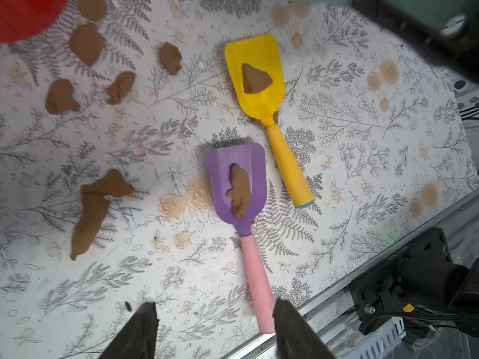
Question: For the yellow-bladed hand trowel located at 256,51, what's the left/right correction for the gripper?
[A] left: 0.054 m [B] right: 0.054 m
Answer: B

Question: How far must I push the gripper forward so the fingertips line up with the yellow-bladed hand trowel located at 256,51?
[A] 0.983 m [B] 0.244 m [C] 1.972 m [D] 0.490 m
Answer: B

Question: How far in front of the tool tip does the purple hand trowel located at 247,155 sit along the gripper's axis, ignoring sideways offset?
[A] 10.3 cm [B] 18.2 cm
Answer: B

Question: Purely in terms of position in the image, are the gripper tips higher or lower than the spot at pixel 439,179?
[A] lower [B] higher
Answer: A

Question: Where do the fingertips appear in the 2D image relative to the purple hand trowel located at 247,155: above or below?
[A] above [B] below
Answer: B

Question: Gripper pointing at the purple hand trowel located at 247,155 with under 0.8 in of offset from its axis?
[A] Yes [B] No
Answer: B

